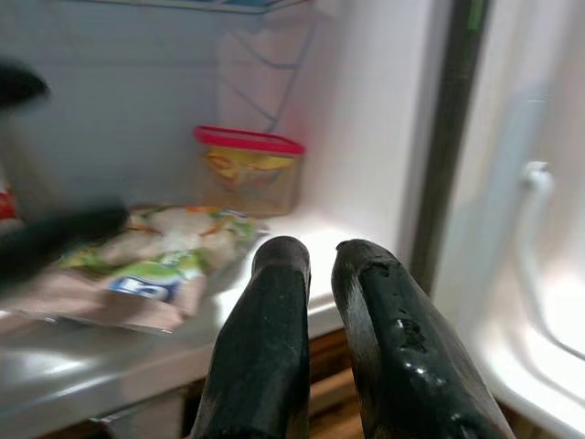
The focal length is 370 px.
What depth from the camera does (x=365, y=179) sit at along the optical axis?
0.26 metres

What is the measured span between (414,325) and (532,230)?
0.435 ft

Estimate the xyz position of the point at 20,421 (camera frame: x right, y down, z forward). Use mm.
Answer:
(-128, 98, 176)

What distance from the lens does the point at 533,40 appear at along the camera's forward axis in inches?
5.46

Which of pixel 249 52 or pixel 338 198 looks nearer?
pixel 338 198

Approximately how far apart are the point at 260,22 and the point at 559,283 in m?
0.33

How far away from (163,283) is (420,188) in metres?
0.17

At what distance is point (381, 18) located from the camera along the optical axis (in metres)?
0.22

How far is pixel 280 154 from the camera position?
0.34m

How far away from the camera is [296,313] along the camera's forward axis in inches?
2.54

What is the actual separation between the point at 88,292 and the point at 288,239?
0.17 metres

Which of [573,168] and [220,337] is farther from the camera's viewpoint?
[573,168]

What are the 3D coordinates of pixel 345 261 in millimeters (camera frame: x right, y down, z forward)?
(13, 11, 85)

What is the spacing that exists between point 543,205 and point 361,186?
0.404 ft

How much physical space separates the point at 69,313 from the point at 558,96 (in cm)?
25.9

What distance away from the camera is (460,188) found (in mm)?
148

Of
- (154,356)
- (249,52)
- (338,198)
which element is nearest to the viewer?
(154,356)

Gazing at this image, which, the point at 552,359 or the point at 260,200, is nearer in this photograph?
the point at 552,359

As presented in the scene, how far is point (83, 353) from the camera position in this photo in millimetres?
188

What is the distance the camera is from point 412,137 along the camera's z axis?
22.4cm

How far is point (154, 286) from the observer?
21.8 centimetres

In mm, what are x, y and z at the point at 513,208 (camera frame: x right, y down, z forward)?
(96, -3, 159)

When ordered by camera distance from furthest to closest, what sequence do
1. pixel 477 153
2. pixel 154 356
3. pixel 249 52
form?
pixel 249 52 > pixel 154 356 > pixel 477 153
